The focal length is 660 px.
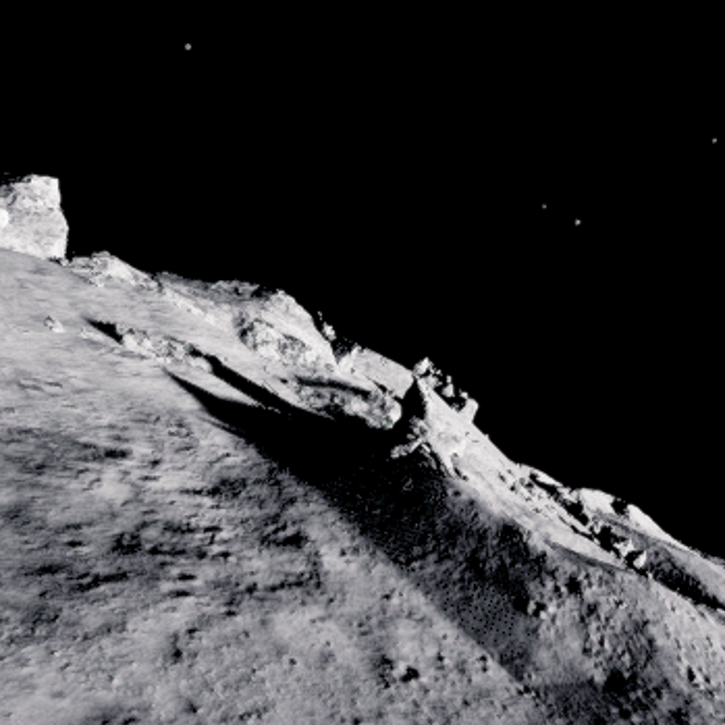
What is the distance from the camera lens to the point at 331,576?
1660 centimetres

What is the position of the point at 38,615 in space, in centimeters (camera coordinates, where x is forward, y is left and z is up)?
(924, 472, -369)

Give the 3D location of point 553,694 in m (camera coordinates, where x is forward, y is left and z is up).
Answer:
(14.81, -4.07, -7.23)

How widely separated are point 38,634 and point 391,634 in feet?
25.6

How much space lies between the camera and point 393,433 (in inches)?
1175

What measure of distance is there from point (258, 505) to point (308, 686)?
375 inches

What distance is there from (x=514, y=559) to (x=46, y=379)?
16.7 metres

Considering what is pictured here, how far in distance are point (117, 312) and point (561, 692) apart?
29.3 m

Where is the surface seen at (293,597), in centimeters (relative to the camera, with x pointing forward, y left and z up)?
(1440, 155, -514)

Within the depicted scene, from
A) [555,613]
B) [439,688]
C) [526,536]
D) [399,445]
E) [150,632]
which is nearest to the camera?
[150,632]

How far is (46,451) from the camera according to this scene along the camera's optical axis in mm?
16828

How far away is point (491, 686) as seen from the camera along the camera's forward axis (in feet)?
46.0

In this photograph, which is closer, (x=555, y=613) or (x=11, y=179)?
(x=555, y=613)

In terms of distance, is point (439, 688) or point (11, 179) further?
point (11, 179)

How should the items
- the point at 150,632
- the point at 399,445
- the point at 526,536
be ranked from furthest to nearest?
the point at 399,445
the point at 526,536
the point at 150,632

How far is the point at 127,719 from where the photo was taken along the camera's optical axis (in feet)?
25.5

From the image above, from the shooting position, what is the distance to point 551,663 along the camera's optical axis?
16.0 metres

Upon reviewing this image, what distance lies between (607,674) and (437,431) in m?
17.3

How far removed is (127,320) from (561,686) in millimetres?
28141

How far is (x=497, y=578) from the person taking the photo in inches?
771

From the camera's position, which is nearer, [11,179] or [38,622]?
[38,622]

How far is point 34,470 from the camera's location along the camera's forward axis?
50.0 feet

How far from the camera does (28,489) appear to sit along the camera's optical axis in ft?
46.1
